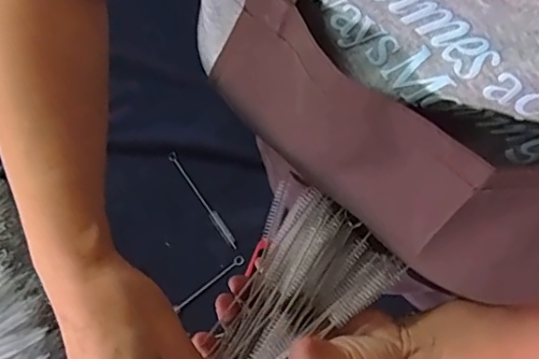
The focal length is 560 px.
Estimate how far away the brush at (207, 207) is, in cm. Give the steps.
Edges: (168, 154), (237, 249)
Actual size across the line of sight ≈ 14.5 cm
Apparent size = √((237 - 168)² + (249 - 154)²) = 117 px
Depth = focal length × actual size / apparent size = 560 × 14.5 / 117 = 69.4 cm
